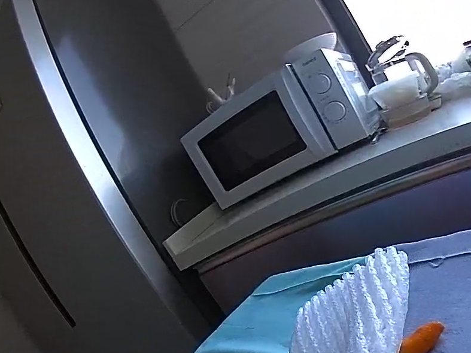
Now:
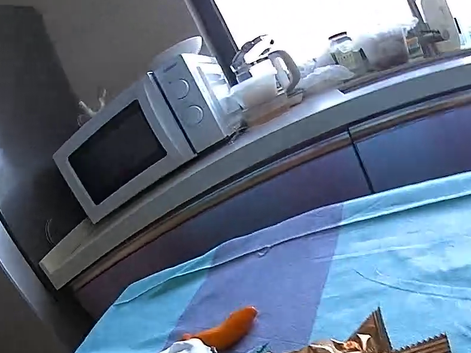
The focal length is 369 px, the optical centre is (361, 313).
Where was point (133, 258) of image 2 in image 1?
[267, 248]
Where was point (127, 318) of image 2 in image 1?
[272, 312]
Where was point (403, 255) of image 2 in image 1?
out of view
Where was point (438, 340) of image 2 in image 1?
out of view
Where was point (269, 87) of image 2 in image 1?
[411, 90]
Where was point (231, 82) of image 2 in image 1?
[369, 82]
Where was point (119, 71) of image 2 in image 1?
[247, 62]
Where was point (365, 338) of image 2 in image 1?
out of view
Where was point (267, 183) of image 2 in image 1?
[418, 189]
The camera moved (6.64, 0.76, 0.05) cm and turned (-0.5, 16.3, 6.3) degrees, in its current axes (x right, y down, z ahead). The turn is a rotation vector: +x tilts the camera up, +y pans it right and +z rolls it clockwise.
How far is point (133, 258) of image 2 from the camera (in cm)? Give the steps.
Same point in image 1: (267, 248)
Lens distortion: too large to triangulate
Depth by eye ≈ 65.6 cm
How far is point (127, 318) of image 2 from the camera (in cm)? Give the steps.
Same point in image 1: (272, 312)
Lens distortion: too large to triangulate
Depth by eye ≈ 41.1 cm
